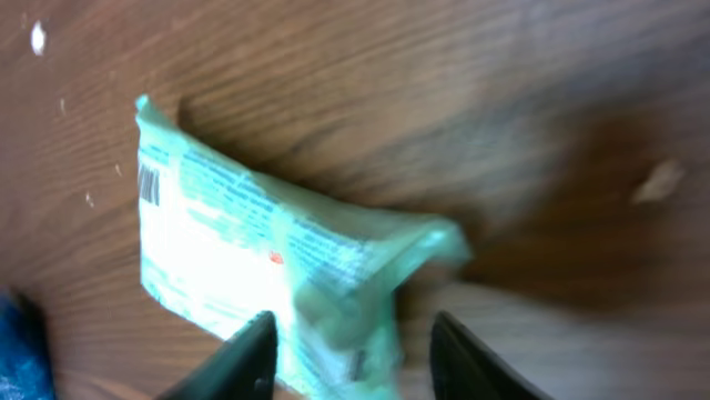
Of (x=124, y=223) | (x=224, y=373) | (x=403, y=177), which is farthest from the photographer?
(x=124, y=223)

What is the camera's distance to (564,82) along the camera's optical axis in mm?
88

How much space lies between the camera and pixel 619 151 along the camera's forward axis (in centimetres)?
8.5

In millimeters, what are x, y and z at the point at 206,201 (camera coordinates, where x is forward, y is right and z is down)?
(115, -47, 1)

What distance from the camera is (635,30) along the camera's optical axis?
0.263ft

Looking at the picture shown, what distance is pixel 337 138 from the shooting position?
12.0 cm

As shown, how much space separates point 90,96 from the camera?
0.180 meters

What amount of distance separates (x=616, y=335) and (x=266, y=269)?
98 millimetres

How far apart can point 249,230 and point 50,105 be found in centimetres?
17.5

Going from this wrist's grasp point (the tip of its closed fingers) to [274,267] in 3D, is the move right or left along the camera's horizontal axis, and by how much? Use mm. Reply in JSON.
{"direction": "left", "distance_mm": 23}

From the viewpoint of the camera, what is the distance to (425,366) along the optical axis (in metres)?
0.121

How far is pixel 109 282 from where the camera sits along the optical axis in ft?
0.681

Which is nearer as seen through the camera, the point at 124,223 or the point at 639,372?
the point at 639,372

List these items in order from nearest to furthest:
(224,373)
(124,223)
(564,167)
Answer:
1. (224,373)
2. (564,167)
3. (124,223)

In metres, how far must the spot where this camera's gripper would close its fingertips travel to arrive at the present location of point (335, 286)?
0.012

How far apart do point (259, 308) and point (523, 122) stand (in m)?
0.095

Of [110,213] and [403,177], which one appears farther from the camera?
[110,213]

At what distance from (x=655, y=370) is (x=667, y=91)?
2.71 inches

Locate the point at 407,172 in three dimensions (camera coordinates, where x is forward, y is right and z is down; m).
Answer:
(0.111, 0.017, -0.008)

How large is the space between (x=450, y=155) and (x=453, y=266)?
0.034 metres

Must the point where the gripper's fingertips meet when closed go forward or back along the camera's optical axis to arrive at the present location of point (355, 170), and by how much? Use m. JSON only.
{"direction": "forward", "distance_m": 0.024}

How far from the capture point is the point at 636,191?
85 millimetres

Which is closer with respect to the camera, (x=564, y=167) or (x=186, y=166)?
(x=564, y=167)

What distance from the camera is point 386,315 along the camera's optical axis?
0.113 meters

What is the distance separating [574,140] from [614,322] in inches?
1.92

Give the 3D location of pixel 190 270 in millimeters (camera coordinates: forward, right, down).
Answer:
(129, -58, 26)

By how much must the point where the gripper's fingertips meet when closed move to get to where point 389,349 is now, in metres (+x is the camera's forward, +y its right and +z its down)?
(0.023, 0.013, 0.015)
